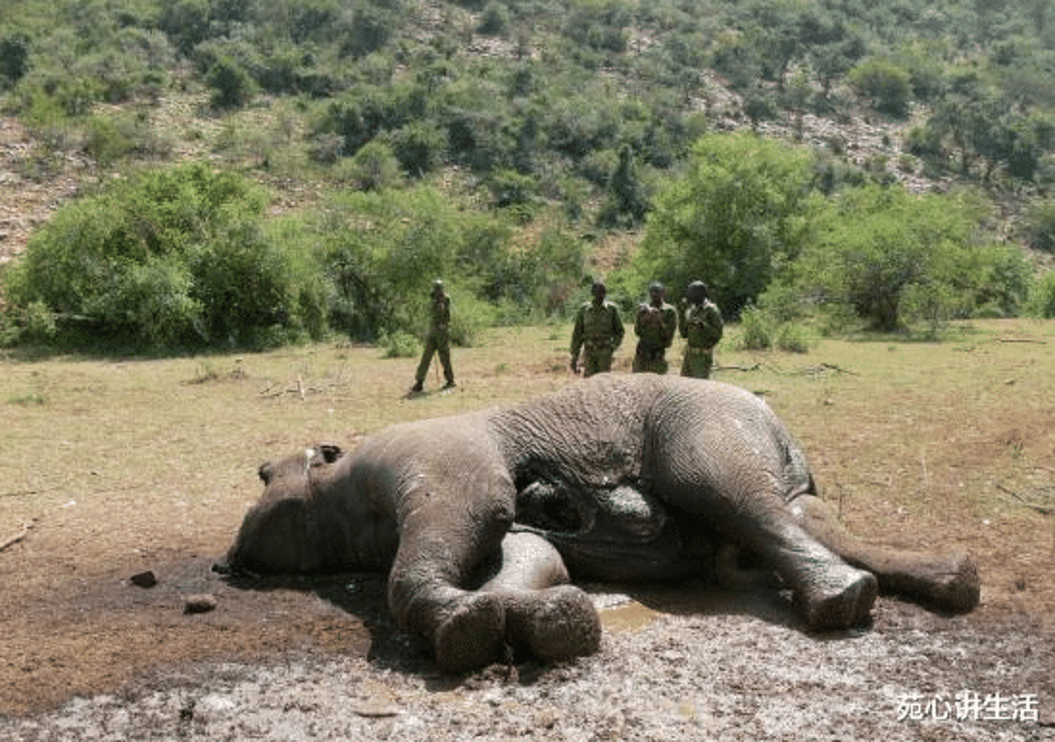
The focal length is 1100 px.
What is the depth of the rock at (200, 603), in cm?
614.8
